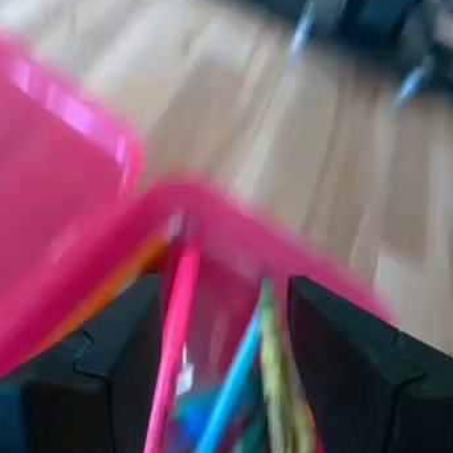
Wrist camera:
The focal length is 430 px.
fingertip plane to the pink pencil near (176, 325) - 7.6 cm
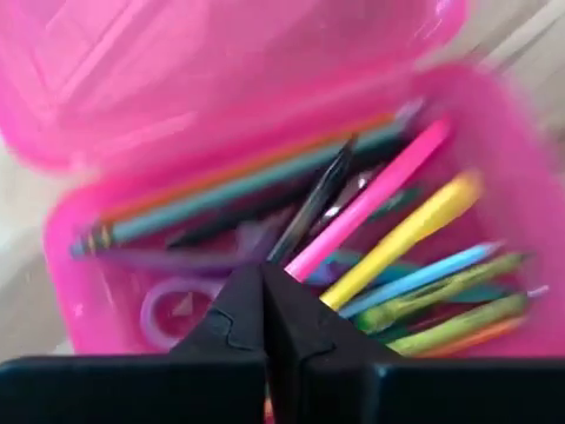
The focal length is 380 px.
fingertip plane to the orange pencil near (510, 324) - 5.9 cm
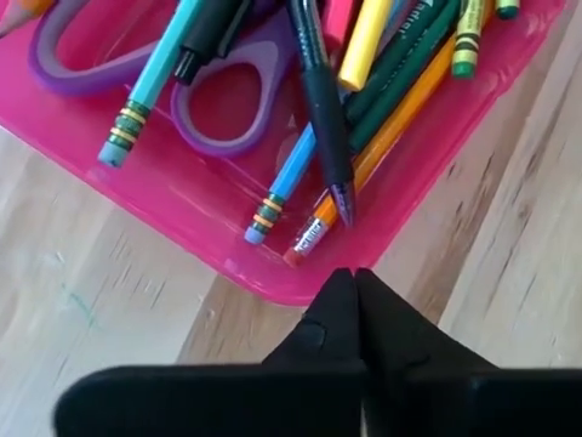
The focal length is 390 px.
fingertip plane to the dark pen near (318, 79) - 3.1 cm
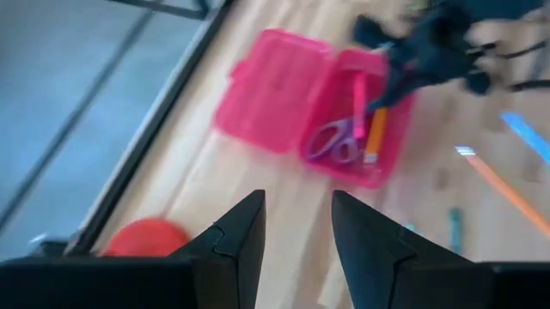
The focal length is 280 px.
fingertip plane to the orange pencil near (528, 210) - 22.5 cm
